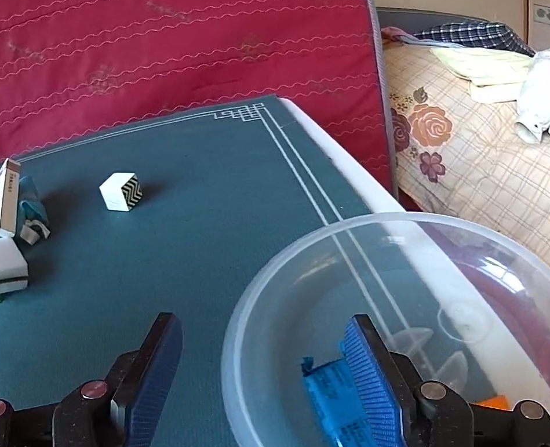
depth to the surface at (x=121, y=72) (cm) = 63.1
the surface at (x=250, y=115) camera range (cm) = 54.9
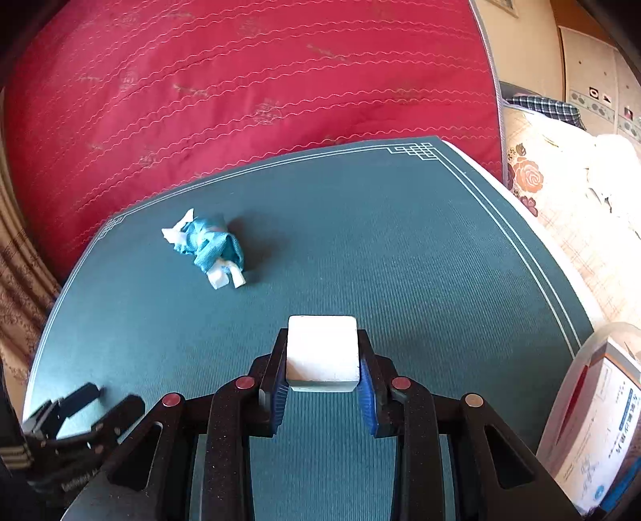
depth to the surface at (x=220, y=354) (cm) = 17.3
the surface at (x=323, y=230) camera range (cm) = 24.8
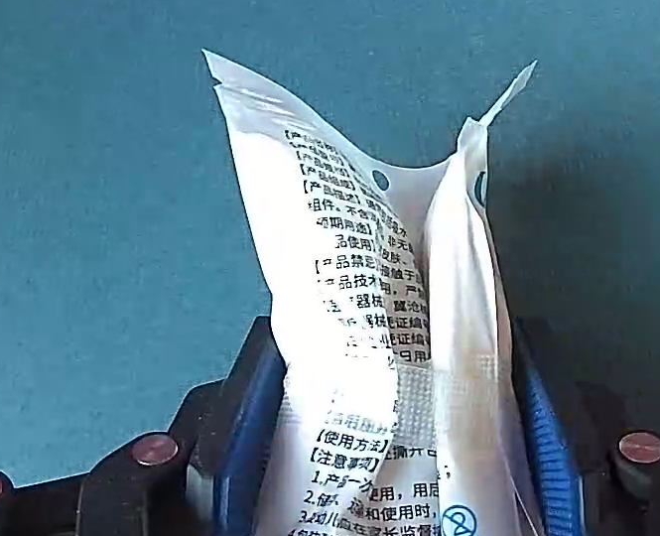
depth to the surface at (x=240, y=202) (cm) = 17.2
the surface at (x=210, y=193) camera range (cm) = 17.3
